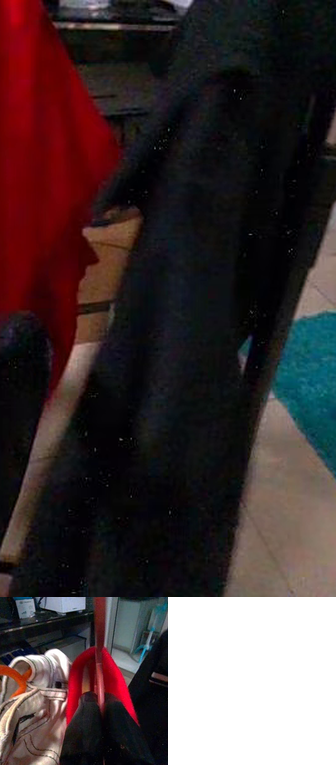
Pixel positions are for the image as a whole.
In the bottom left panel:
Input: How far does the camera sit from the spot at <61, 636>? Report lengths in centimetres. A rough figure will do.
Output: Along the camera's viewing axis, the spot at <61, 636> is 110 cm out.
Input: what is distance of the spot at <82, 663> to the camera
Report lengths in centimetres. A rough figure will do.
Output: The distance between the lens and the spot at <82, 663> is 14 cm.
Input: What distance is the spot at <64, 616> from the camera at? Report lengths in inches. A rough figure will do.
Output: Seen from the camera, the spot at <64, 616> lies at a depth of 31 in.
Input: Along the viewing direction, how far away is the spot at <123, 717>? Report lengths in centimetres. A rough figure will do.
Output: Measured from the camera, the spot at <123, 717> is 7 cm away.
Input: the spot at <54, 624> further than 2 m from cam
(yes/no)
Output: no
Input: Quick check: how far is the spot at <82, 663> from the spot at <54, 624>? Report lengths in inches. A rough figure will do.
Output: The Euclidean distance from the spot at <82, 663> to the spot at <54, 624> measures 28 in.
